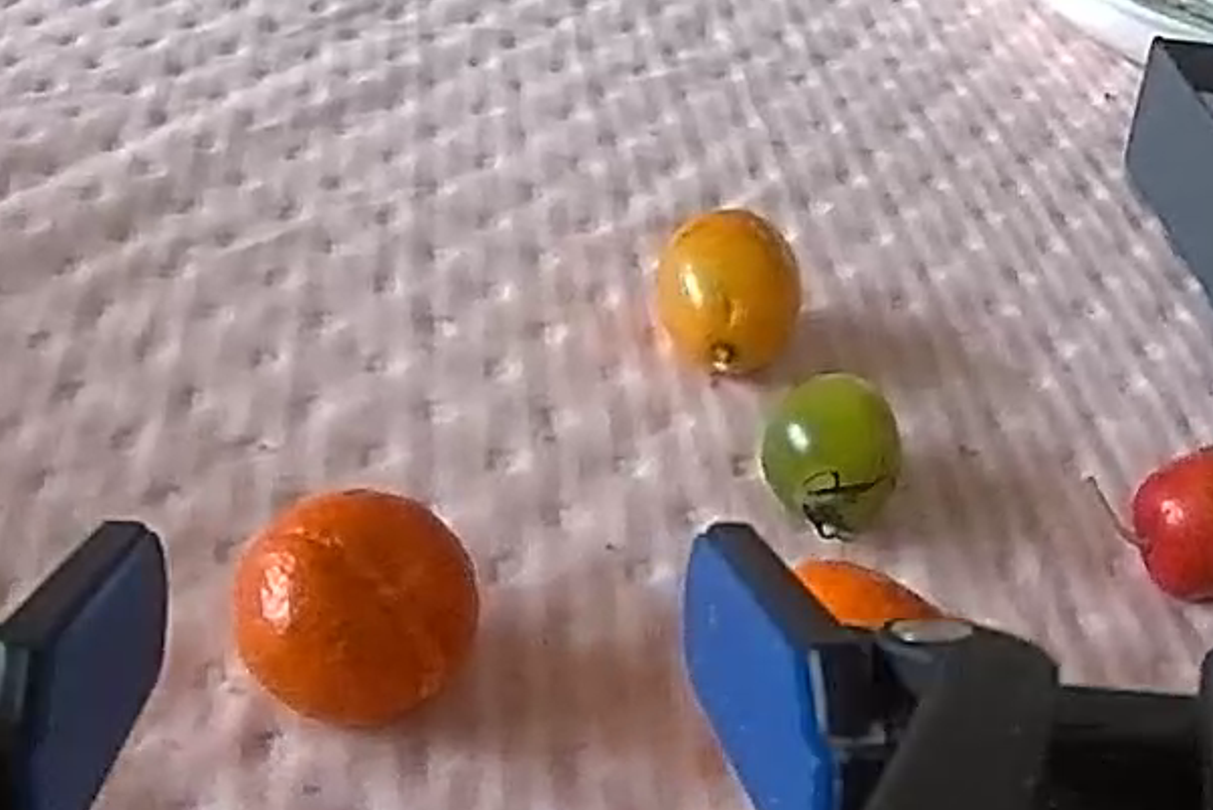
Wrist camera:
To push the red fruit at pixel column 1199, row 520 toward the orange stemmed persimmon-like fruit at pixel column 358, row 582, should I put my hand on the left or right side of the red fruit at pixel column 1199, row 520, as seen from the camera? Right.
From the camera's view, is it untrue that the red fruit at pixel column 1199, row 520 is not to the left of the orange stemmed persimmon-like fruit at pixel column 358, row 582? No.
